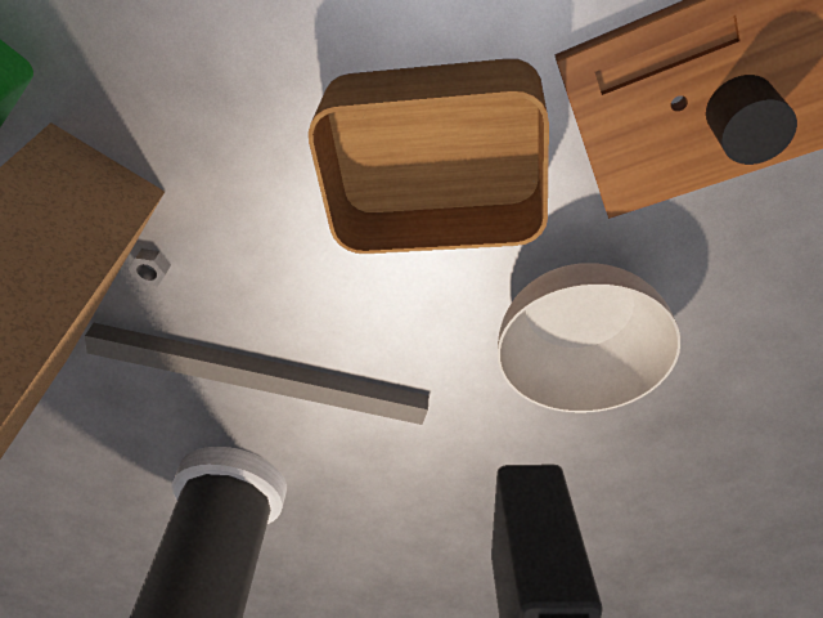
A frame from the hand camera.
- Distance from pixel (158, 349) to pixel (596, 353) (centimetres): 28.4
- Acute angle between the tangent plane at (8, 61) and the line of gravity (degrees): 0
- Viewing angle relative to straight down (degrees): 41
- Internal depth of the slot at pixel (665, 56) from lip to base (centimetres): 0.4
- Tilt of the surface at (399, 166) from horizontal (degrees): 0
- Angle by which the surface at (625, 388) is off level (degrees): 82
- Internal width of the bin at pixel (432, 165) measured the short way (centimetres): 7.5
